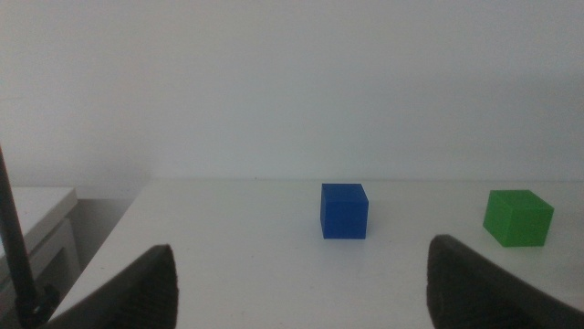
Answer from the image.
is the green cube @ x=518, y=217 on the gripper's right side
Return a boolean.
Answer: True
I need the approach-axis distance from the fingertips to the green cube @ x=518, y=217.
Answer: 31.1 centimeters
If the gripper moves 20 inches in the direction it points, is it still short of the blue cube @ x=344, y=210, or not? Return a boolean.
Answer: False
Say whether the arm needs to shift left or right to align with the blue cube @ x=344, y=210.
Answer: Right
